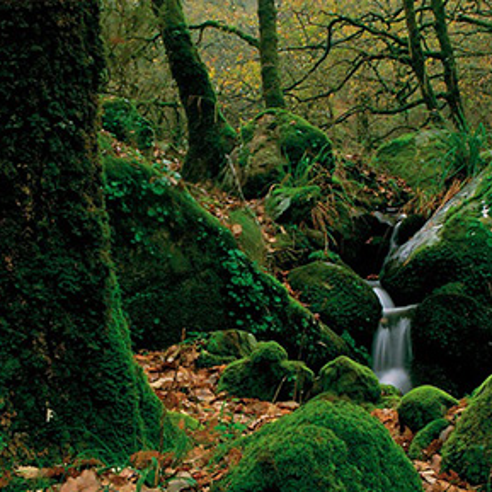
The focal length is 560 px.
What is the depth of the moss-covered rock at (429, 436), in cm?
354.3
